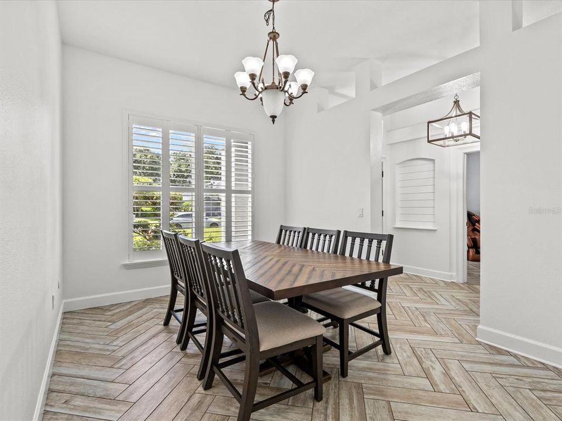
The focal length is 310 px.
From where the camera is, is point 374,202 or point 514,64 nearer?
point 514,64

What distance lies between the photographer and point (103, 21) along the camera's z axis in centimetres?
300

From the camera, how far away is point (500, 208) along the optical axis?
98.7 inches

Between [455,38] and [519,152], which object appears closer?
[519,152]

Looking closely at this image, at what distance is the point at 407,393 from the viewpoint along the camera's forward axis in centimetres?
188

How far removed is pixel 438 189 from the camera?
4.81 meters

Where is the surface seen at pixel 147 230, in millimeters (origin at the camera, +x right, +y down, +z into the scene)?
(-1684, 248, 3889)

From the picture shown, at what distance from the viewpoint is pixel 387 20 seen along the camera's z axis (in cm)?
291

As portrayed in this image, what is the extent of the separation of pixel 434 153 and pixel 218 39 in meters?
3.57

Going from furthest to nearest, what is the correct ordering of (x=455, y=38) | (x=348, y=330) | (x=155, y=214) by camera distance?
(x=155, y=214), (x=455, y=38), (x=348, y=330)

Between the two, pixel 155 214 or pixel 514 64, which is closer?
pixel 514 64

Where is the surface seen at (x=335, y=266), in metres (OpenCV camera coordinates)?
(0.37, 0.39, 2.12)

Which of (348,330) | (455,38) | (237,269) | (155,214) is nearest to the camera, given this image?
(237,269)

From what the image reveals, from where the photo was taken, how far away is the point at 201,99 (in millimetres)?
4305

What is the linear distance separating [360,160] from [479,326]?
219 centimetres

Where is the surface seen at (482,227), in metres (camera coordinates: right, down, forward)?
(1.72, 0.15, 2.63)

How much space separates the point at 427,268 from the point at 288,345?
400 centimetres

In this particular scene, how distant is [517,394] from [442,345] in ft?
2.20

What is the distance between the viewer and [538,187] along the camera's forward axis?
7.49ft

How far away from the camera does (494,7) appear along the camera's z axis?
98.7 inches

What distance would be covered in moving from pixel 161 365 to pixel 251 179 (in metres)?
3.02

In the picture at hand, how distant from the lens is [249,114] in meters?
4.74

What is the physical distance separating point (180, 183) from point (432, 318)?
3.38m
